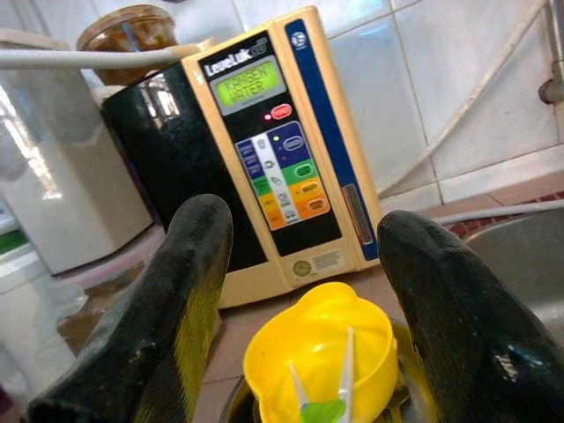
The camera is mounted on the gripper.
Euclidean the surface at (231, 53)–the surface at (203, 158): 10.6 centimetres.
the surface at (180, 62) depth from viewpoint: 34.3 centimetres.
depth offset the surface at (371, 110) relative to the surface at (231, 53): 16.3 centimetres.
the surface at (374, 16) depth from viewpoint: 46.7 centimetres.
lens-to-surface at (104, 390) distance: 5.2 centimetres.
